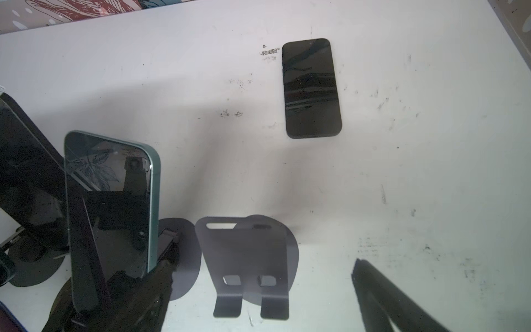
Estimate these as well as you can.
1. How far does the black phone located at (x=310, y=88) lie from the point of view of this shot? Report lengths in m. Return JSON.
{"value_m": 0.260}
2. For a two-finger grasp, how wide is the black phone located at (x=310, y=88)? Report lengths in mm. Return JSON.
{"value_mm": 71}
